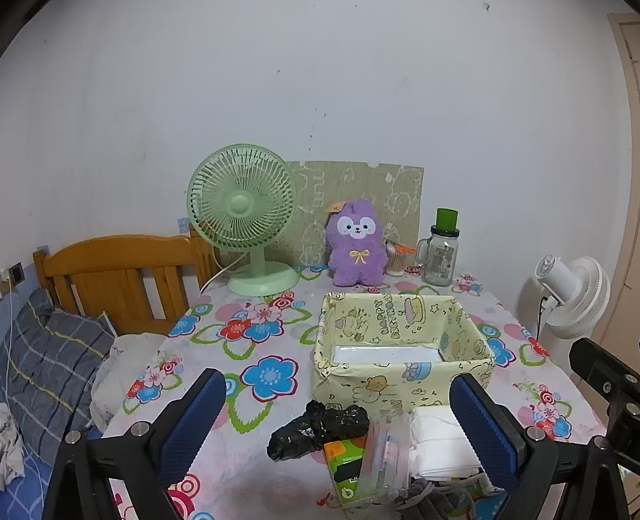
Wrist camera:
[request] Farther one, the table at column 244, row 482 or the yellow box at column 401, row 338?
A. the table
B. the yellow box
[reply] B. the yellow box
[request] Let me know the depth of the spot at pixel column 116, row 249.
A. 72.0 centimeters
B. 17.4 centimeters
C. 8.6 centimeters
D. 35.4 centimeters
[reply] A. 72.0 centimeters
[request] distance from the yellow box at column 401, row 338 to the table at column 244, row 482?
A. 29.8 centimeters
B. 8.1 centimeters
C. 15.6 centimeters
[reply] A. 29.8 centimeters
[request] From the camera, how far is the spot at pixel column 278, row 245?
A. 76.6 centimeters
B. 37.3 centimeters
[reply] A. 76.6 centimeters
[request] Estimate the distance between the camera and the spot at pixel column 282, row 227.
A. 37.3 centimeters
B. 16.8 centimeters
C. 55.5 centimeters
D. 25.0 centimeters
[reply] C. 55.5 centimeters
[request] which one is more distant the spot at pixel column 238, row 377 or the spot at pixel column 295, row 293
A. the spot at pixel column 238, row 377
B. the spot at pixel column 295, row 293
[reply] B. the spot at pixel column 295, row 293
